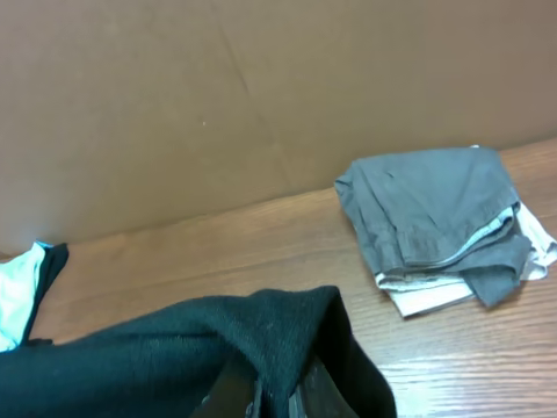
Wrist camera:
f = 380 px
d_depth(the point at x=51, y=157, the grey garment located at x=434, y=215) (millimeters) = 119
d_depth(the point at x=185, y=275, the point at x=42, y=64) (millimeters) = 222
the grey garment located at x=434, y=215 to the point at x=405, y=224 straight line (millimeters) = 61
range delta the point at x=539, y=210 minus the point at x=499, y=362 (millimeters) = 118
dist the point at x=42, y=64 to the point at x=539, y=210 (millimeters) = 847
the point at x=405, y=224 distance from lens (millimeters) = 588
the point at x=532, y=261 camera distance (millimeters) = 566
